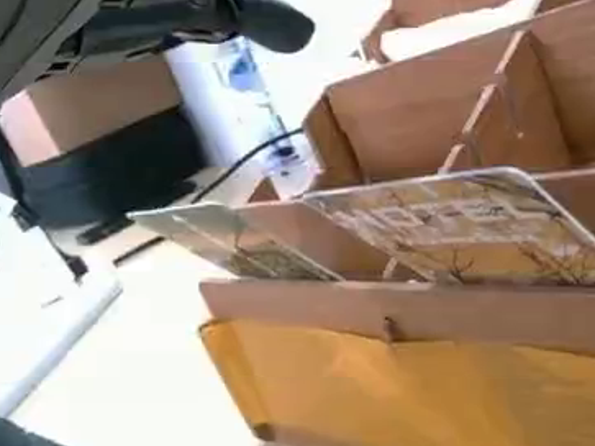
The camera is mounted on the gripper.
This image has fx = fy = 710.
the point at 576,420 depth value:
5.8 in.
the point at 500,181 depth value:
4.1 in.
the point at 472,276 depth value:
5.8 in.
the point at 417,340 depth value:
6.9 in.
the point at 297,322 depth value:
8.4 in.
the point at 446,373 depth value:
6.8 in.
